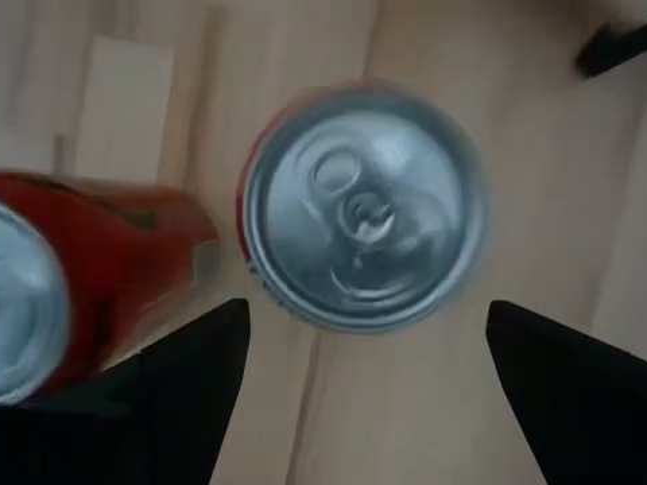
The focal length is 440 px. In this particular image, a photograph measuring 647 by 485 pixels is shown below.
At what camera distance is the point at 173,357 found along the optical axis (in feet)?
0.24

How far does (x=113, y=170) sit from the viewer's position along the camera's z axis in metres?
0.22

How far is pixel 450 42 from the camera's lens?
21.5 centimetres

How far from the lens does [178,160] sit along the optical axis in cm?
22.3

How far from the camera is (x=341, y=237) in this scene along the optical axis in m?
0.11

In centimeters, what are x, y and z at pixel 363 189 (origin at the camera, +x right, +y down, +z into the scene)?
(0.9, -1.3, 10.4)

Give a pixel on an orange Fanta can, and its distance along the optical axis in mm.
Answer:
(363,209), 105 mm

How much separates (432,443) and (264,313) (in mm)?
114

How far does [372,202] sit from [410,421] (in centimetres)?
16.8

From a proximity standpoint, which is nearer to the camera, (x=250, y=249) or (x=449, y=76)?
(x=250, y=249)

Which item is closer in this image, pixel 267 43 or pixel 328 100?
pixel 328 100

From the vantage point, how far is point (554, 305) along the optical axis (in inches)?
8.86

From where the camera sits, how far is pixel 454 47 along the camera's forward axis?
216 millimetres

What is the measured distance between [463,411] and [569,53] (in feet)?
0.63

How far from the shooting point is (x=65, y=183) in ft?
0.42

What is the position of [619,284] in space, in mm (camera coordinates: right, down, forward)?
(155, 22, 224)

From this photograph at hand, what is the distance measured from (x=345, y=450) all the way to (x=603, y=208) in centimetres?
18.6
